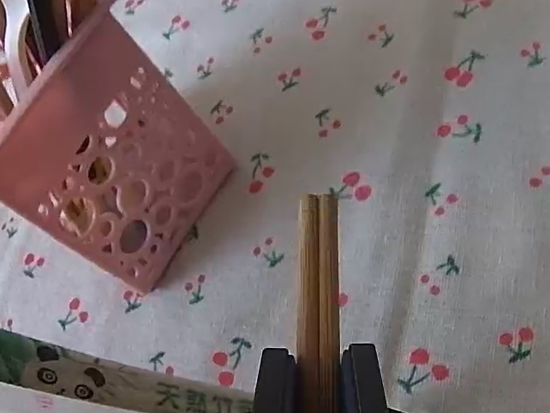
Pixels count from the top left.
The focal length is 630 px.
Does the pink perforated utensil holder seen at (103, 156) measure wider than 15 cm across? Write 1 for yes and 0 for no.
0
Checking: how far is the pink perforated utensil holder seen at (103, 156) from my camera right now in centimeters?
20.6 cm
